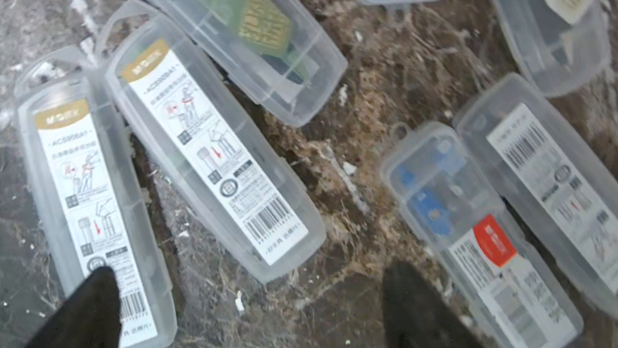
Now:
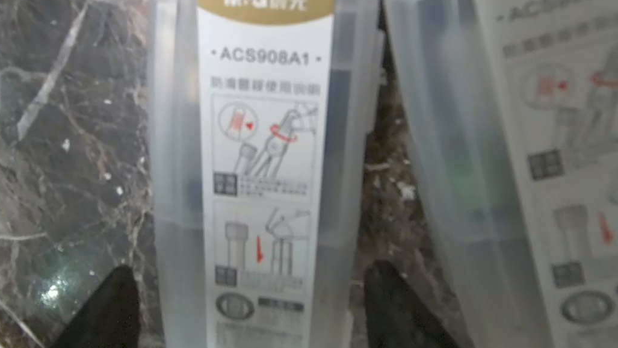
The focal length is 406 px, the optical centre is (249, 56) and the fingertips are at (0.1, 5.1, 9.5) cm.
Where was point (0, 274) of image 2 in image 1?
out of view
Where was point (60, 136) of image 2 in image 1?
out of view
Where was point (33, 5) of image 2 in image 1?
out of view
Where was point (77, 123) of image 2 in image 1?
[0, 217]
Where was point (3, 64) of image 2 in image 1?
out of view
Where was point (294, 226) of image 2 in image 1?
[107, 207]
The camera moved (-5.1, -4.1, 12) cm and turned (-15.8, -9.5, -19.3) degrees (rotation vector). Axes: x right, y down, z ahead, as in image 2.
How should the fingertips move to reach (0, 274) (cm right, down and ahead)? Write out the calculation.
Match in image 1: out of view, so can't triangulate
Estimated depth ≈ 13.2 cm
Right of the camera ≈ -8.1 cm
Down from the camera ≈ 6.6 cm
From the fingertips = (right, down, depth) - fingertips = (-8.1, 6.6, 13.2) - (0.1, 5.1, 9.5) = (-8.2, 1.5, 3.7) cm
Between the fingers? no
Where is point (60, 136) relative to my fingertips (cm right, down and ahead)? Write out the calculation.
Match in image 1: out of view, so can't triangulate
Estimated depth ≈ 11.1 cm
Right of the camera = (x - centre x) × depth / focal length = (60 - 249) × 11.1 / 406 = -5.2 cm
Down from the camera = (y - centre y) × depth / focal length = (136 - 56) × 11.1 / 406 = 2.2 cm
From the fingertips = (right, down, depth) - fingertips = (-5.2, 2.2, 11.1) - (0.1, 5.1, 9.5) = (-5.3, -2.9, 1.6) cm
Between the fingers? no
